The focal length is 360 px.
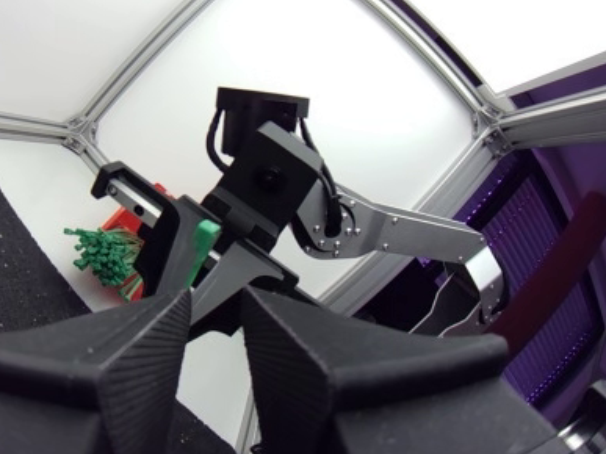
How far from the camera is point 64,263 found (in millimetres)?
433

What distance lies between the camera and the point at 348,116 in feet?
2.51

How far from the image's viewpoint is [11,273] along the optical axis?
0.32 metres

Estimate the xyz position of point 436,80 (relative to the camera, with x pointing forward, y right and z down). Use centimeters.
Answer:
(75.8, 33.5, -33.2)

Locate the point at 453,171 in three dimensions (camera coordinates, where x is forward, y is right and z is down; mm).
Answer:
(756, 349, -117)

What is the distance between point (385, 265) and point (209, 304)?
0.68 metres

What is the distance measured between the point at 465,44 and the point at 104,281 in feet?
2.62

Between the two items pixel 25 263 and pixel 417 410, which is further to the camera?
pixel 25 263

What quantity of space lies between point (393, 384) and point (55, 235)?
569mm

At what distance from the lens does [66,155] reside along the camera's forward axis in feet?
2.16

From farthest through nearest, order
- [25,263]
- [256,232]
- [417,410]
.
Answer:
[25,263], [256,232], [417,410]

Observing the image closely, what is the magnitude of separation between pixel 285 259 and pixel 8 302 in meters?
0.59

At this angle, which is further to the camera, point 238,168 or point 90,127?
point 90,127

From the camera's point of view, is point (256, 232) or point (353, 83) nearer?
point (256, 232)

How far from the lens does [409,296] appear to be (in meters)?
2.11

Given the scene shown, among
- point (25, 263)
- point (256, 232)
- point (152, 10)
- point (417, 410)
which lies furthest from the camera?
point (152, 10)

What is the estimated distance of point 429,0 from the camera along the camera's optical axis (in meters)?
0.60

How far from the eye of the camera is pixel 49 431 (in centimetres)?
3.1

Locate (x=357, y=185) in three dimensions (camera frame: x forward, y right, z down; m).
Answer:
(0.789, 0.125, -0.090)

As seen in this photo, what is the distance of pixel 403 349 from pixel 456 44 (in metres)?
0.81

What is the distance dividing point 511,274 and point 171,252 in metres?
3.07

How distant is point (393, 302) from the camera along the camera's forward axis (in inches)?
82.74

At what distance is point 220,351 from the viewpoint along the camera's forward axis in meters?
0.64
